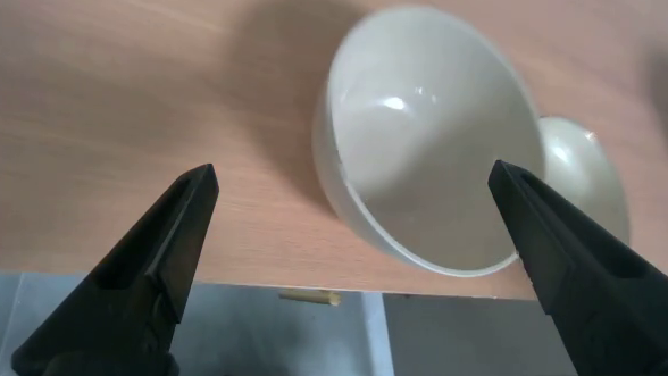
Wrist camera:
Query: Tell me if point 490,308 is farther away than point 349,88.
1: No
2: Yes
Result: 2: Yes
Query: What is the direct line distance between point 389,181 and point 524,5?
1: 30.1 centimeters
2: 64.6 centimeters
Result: 1: 30.1 centimeters
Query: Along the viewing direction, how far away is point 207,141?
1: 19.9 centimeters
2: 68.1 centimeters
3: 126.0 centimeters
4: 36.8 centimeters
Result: 1: 19.9 centimeters
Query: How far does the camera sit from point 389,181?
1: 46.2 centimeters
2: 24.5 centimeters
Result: 2: 24.5 centimeters
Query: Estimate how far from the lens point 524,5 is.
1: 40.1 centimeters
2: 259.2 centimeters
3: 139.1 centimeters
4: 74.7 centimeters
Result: 1: 40.1 centimeters
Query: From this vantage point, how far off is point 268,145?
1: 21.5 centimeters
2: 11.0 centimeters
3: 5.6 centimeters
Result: 1: 21.5 centimeters
